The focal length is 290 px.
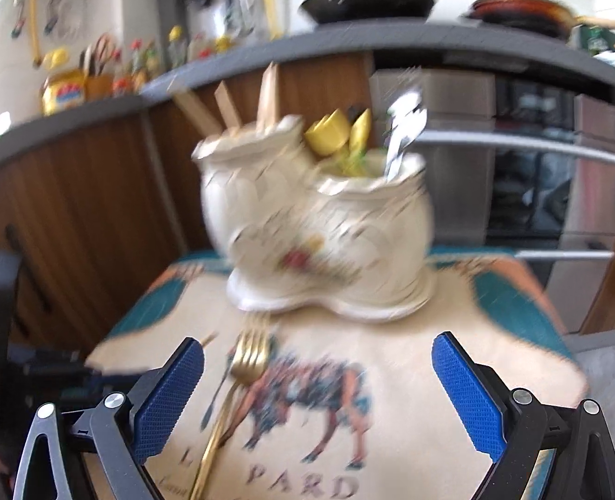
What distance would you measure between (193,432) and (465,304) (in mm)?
233

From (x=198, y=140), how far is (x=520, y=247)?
68.0 cm

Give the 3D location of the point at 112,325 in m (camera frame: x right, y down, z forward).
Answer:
(-0.378, 0.140, 0.444)

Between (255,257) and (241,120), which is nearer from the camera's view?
(255,257)

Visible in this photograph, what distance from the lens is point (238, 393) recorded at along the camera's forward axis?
0.181 m

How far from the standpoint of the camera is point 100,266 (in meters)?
0.427

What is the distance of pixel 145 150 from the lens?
533 mm

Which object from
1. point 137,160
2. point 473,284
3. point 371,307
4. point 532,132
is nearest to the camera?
point 371,307

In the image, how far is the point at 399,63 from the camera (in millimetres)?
388

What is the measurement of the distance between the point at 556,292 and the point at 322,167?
64.5 centimetres

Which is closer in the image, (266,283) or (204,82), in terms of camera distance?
(266,283)

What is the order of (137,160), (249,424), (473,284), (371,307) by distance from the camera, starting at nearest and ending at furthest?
(249,424)
(371,307)
(473,284)
(137,160)

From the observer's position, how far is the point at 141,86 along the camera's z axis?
65.6cm

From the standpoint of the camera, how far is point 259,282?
0.223m

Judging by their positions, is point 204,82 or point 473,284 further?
point 204,82

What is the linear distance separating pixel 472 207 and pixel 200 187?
539 millimetres

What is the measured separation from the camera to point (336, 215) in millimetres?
176

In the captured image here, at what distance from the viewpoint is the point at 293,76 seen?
415mm

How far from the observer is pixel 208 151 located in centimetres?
17.6

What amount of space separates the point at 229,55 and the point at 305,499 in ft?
1.821

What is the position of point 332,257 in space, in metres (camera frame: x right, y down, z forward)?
(0.016, 0.005, 0.187)

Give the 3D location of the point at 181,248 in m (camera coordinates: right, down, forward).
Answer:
(-0.311, -0.006, 0.657)

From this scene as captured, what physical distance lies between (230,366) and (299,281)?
8.8cm
